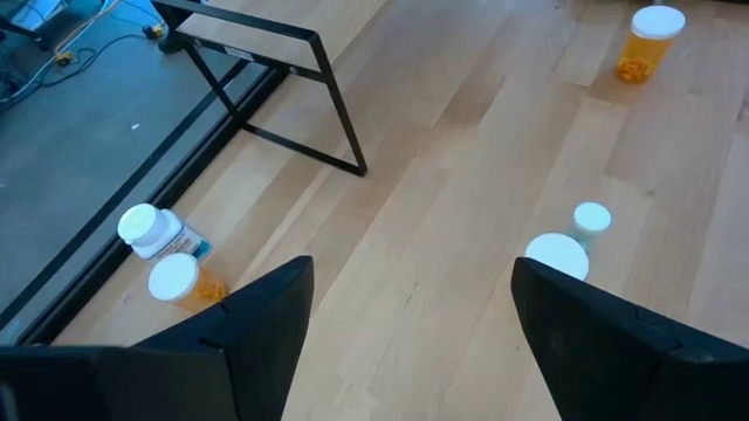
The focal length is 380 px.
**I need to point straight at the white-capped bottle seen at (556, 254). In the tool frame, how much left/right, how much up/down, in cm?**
Right 12.4 cm and down 7.1 cm

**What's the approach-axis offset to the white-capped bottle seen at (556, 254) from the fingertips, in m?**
0.162 m

